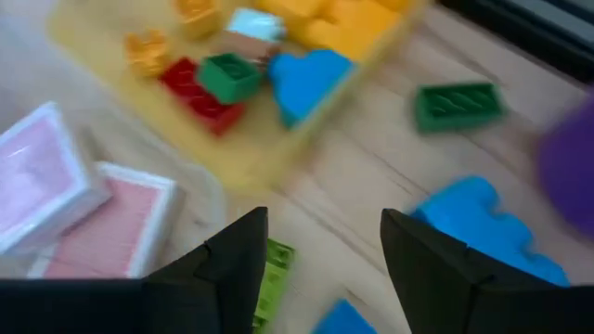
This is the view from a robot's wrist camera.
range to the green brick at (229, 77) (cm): 21.5
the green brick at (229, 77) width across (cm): 4.1
